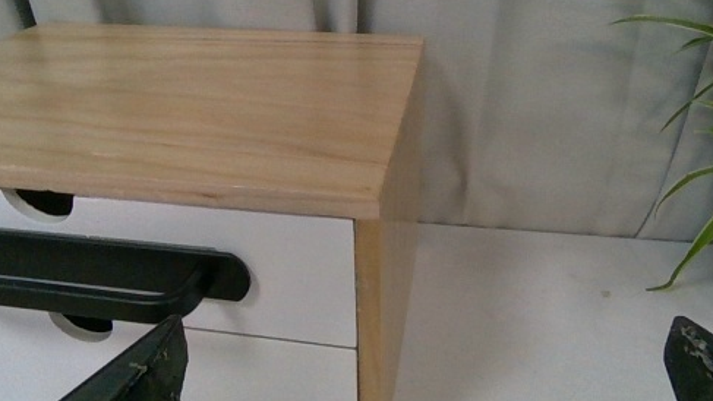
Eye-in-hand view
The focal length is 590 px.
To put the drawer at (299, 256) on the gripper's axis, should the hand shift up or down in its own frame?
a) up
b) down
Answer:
b
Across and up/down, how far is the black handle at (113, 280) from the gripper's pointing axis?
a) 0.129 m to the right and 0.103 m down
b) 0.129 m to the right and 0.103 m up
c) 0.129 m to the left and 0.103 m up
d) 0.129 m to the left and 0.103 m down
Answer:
d
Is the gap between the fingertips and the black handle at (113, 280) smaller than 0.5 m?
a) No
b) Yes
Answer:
b
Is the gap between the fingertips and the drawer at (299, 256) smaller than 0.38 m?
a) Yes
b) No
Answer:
a
